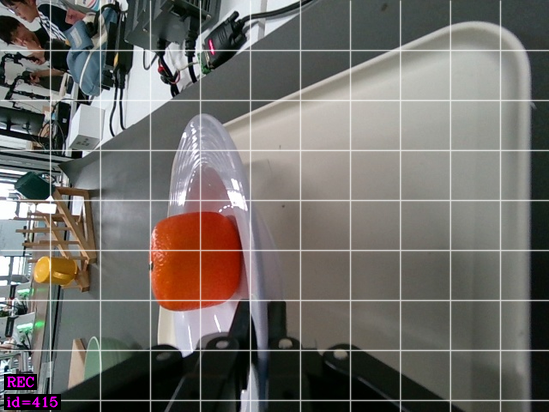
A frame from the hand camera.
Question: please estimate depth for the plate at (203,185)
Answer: 0.245 meters

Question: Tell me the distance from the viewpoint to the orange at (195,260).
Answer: 0.201 meters

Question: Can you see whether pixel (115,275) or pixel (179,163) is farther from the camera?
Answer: pixel (115,275)

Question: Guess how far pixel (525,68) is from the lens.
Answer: 0.137 meters

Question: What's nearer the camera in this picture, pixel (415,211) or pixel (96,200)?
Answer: pixel (415,211)

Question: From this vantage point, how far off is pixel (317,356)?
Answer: 0.118 meters

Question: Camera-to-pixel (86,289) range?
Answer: 0.843 meters

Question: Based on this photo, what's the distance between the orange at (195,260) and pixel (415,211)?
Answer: 0.129 meters

